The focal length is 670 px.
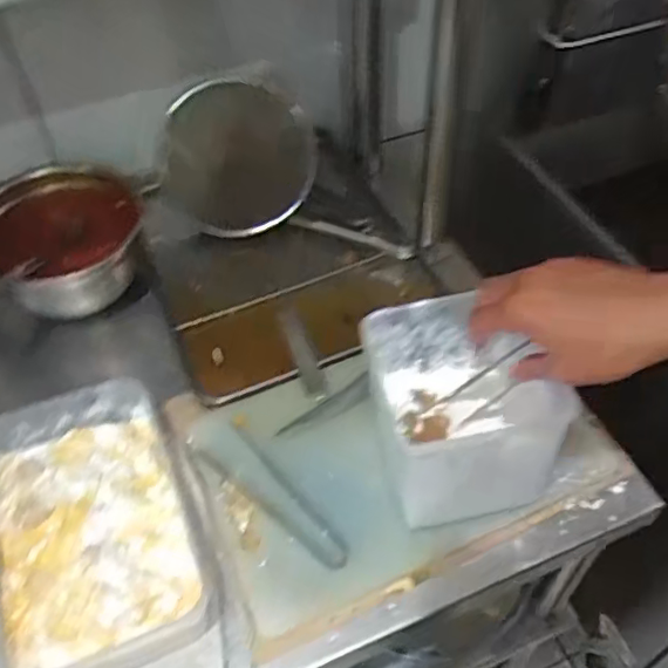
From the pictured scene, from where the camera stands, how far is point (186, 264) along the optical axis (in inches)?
33.37

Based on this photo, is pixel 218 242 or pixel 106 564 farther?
pixel 218 242

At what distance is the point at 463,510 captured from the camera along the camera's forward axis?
0.590 metres

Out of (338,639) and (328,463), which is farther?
(328,463)

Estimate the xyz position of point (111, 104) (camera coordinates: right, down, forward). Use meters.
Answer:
(-0.276, -0.285, 0.838)

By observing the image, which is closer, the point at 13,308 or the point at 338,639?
the point at 338,639

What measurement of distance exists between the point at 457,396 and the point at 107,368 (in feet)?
1.408

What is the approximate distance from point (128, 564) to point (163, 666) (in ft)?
0.271

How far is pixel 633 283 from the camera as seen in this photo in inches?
16.30

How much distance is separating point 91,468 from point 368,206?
464 mm

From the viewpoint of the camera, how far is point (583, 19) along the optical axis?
2.741ft

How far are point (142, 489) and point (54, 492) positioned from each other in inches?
2.98

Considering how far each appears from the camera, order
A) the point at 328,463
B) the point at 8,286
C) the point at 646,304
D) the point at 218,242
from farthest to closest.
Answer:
1. the point at 218,242
2. the point at 8,286
3. the point at 328,463
4. the point at 646,304

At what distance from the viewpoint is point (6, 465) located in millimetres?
609

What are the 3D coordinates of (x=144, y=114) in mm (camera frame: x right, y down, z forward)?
(-243, -282, 865)

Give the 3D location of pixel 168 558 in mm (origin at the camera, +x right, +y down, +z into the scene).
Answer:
(-135, 183, 550)

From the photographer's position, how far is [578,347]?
0.421m

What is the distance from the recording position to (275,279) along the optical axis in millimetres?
838

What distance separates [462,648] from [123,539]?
1.422 feet

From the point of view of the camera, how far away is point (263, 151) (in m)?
0.831

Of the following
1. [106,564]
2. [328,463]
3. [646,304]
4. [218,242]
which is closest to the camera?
[646,304]

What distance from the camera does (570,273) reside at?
1.442ft

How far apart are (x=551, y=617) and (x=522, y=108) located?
0.690 metres
